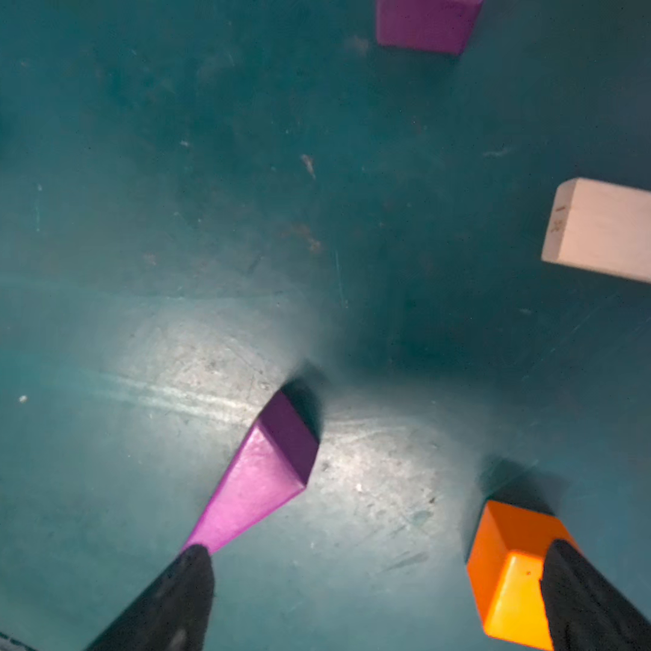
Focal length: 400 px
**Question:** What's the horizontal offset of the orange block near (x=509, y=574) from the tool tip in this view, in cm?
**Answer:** right 4.5 centimeters

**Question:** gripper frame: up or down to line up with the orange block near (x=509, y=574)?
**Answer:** down

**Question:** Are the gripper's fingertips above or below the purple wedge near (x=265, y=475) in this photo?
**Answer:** below

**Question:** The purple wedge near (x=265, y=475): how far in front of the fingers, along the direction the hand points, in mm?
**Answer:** about 33 millimeters

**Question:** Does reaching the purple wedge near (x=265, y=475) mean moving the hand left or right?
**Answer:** left

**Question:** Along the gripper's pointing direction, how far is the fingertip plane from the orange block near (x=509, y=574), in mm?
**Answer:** about 23 millimeters

